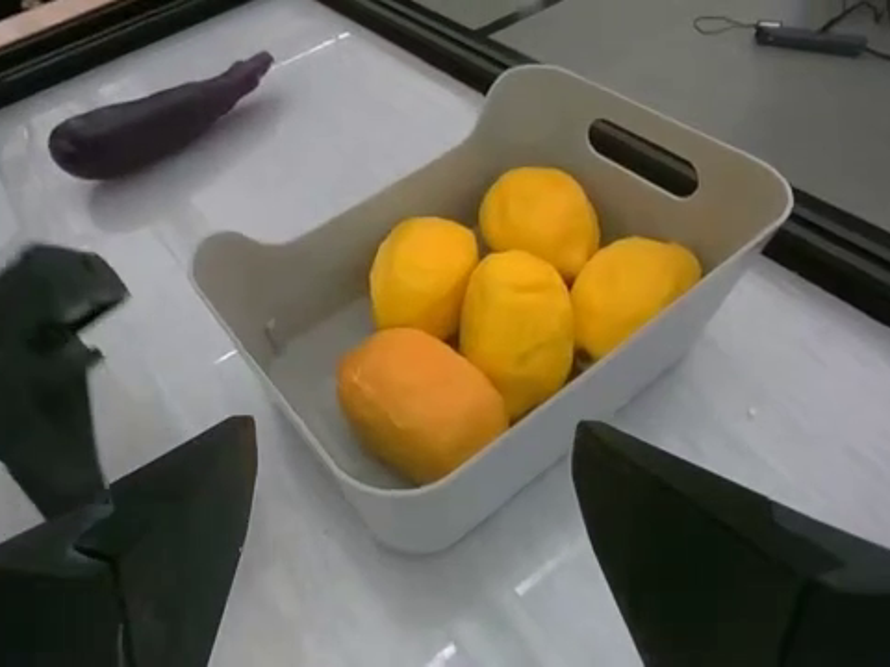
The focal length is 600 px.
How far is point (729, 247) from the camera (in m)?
0.24
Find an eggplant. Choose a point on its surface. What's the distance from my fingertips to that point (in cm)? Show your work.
Where the fingertips would meet: at (425, 438), depth ≈ 10.9 cm
Eggplant: at (125, 136), depth ≈ 38.5 cm
Ahead = object depth − fingertip depth = 38.5 − 10.9 = 27.6 cm
Right of the fingertips ≈ -16.6 cm
Down from the fingertips ≈ -14.7 cm
Straight-line distance = √(ahead² + right² + down²) = √(27.6² + (-16.6)² + (-14.7)²) = 35.4 cm
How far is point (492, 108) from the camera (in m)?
0.29
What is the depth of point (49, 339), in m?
0.19
